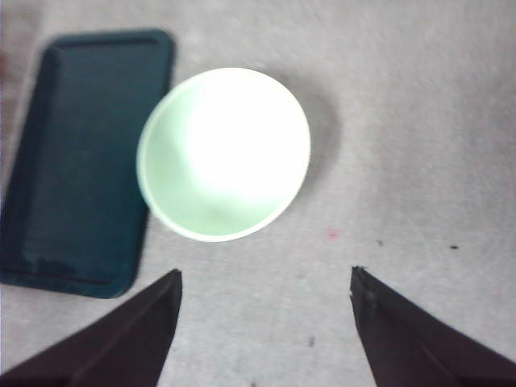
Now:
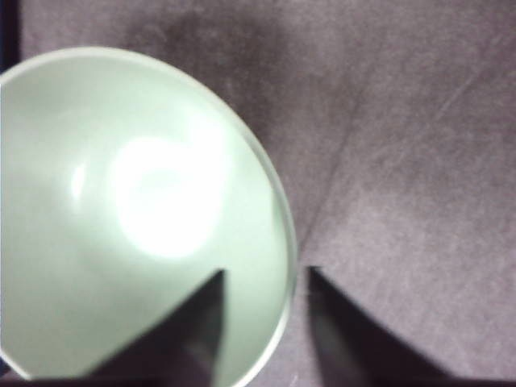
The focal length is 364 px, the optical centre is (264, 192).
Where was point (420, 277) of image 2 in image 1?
[382, 185]
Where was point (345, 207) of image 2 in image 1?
[336, 153]
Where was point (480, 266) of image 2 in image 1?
[413, 174]
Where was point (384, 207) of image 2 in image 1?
[356, 150]
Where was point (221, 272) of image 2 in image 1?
on the gripper
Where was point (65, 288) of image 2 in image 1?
[184, 205]
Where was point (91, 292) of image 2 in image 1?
[196, 210]
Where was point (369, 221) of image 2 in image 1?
[350, 158]
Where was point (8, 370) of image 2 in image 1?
[126, 289]
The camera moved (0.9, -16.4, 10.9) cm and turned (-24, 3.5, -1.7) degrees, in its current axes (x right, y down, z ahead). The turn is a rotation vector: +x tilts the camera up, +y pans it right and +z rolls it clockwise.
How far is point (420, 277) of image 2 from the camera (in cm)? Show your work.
In image 1: (382, 185)
Lens distortion: small
With the camera's turn undone = (382, 185) rotated by (24, -3.5, 1.7) degrees = (371, 27)
Disparity in y = 27 − 277 = -250 px
Pixels from centre = 27 − 192 = -165 px
Depth = (focal length × move down − pixels from centre × move ahead) / disparity = (364 × (-16.4) − (-165) × 10.9) / (-250) = (-5969.6 − (-1798.5)) / (-250) = -4171.1 / (-250) = 16.7 cm
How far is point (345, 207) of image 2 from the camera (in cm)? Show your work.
In image 1: (336, 153)
Lens distortion: small
With the camera's turn undone = (336, 153) rotated by (24, -3.5, 1.7) degrees = (325, -15)
Disparity in y = -15 − 207 = -222 px
Pixels from centre = -15 − 192 = -207 px
Depth = (focal length × move down − pixels from centre × move ahead) / disparity = (364 × (-16.4) − (-207) × 10.9) / (-222) = (-5969.6 − (-2256.3)) / (-222) = -3713.3 / (-222) = 16.7 cm
